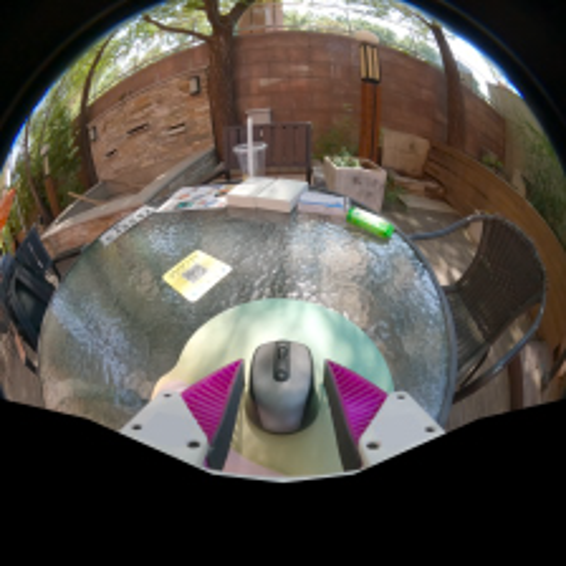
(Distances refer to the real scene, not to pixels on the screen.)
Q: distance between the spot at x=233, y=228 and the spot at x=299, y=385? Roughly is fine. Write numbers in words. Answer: Thirty-two centimetres.
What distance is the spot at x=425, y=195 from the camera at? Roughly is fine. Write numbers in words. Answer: Two hundred forty-five centimetres.
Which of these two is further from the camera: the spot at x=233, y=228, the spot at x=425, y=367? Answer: The spot at x=233, y=228.
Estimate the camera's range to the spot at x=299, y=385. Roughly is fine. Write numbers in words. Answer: Sixteen centimetres.
